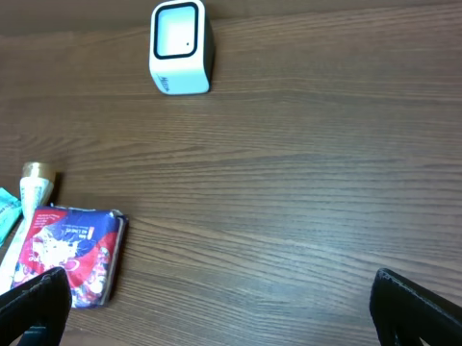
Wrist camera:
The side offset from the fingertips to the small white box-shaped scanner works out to 0.059 metres to the left.
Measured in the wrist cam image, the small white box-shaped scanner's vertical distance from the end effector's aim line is 0.039 metres up.
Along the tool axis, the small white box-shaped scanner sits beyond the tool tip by 0.425 metres.
